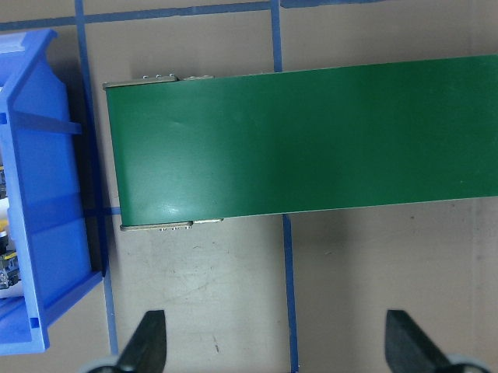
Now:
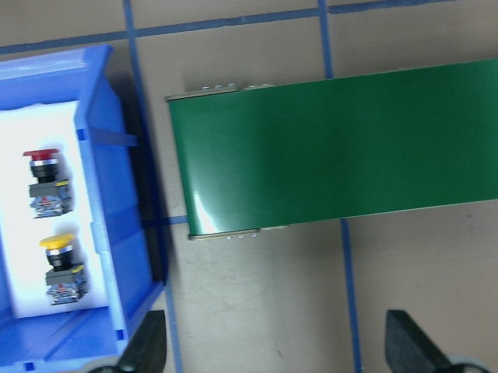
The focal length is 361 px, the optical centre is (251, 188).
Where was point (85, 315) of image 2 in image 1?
[17, 303]
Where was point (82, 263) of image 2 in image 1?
[16, 250]
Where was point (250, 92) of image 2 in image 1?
[190, 83]
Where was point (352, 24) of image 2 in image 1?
[302, 22]
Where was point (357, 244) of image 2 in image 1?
[299, 243]
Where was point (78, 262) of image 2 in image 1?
[12, 248]
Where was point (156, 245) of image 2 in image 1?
[96, 234]
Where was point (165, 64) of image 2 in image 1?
[112, 52]
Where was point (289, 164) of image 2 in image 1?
[226, 159]
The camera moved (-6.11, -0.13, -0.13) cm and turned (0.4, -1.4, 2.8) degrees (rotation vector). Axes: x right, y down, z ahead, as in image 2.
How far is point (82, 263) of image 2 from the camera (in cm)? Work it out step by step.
Same point in image 1: (16, 250)
Lens distortion: small
Corrected for the turn = (16, 250) rotated by (-0.4, 1.4, -2.8) degrees = (31, 263)
Disparity in x = 31 - 82 = -51 px
Pixels from centre = 31 - 251 = -220 px
Depth = (focal length * move right - pixels from centre * move ahead) / disparity = (361 * (-6.11) - (-220) * (-0.13)) / (-51) = (-2205.71 - 28.6) / (-51) = -2234.31 / (-51) = 43.8 cm
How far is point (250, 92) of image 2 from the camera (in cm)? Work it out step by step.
Same point in image 1: (190, 83)
Lens distortion: small
Corrected for the turn = (190, 83) rotated by (-0.4, 1.4, -2.8) degrees = (194, 89)
Disparity in x = 194 - 250 = -56 px
Pixels from centre = 194 - 251 = -57 px
Depth = (focal length * move right - pixels from centre * move ahead) / disparity = (361 * (-6.11) - (-57) * (-0.13)) / (-56) = (-2205.71 - 7.41) / (-56) = -2213.12 / (-56) = 39.5 cm
